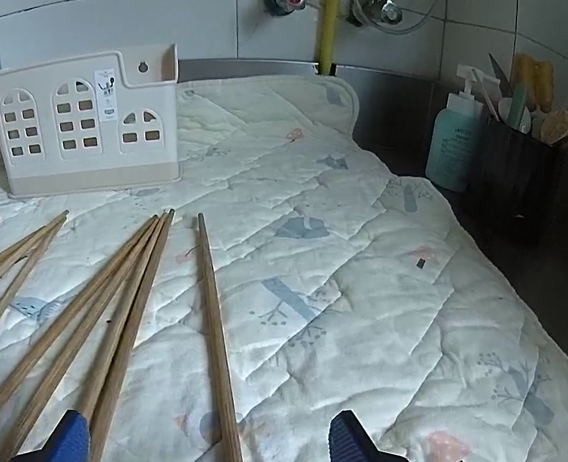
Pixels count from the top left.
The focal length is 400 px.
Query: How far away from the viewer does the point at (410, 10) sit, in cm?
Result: It's roughly 54.1 cm from the lens.
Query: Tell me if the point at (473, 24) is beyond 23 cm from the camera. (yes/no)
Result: yes
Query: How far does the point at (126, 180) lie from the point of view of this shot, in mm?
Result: Approximately 385 mm.
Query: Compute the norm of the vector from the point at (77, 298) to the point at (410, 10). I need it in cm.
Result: Close to 60.6 cm.
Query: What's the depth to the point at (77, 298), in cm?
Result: Looks like 22.5 cm.
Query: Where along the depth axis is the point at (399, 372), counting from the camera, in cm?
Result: About 20.0 cm.
